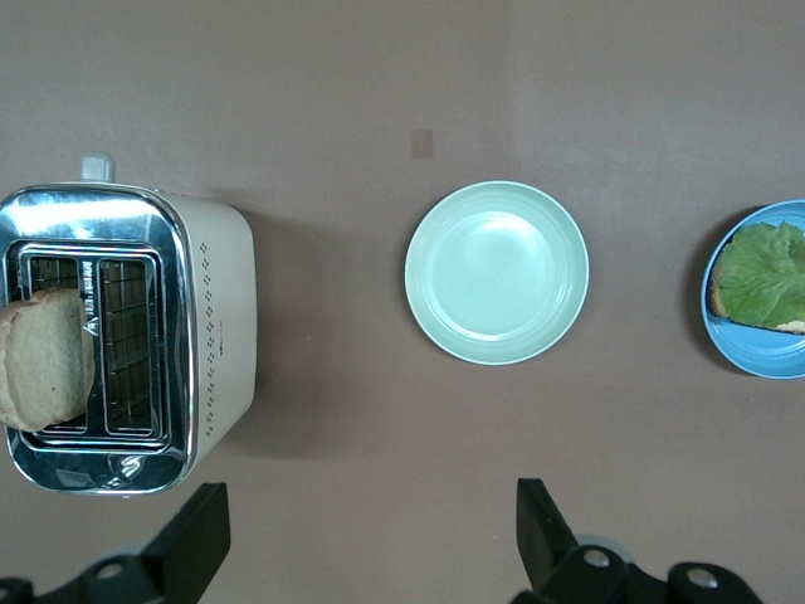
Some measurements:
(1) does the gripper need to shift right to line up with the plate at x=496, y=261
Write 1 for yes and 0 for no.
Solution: 1
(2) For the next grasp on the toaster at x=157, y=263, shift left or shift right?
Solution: Left.
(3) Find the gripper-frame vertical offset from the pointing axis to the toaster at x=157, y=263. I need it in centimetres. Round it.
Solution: Up 8 centimetres.
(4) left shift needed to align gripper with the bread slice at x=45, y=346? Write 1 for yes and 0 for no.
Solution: 1
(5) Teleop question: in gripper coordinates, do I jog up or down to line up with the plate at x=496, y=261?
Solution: Up.
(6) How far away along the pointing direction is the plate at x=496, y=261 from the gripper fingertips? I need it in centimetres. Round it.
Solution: 39 centimetres.
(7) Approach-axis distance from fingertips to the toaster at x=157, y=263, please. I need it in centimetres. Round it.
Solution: 21 centimetres.
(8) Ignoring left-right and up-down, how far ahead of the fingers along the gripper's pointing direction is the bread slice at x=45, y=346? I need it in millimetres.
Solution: 196 millimetres.
